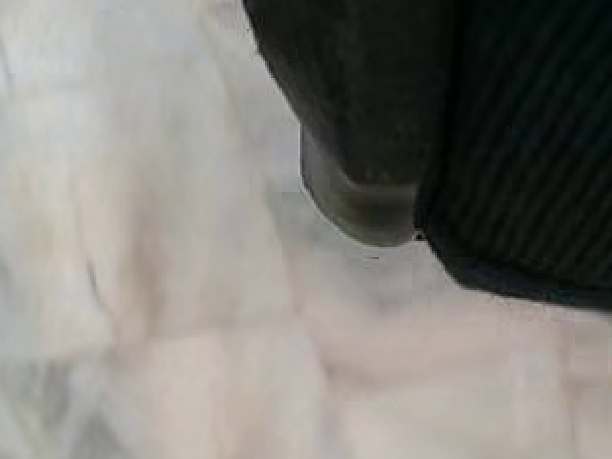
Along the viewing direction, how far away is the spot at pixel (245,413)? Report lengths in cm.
89.2

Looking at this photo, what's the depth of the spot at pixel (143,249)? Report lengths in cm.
83.0

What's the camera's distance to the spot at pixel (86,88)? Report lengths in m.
0.771

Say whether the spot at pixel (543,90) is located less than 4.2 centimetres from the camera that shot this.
no

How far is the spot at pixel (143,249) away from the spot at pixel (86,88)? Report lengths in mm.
163

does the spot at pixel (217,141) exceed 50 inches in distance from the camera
no

